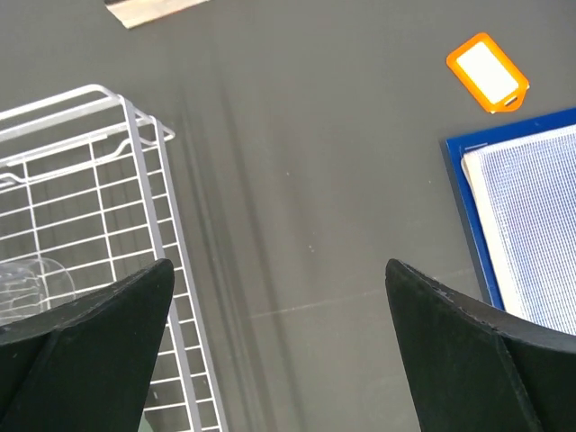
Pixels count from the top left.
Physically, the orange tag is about 8.8cm in length.
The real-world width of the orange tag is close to 5.1cm.
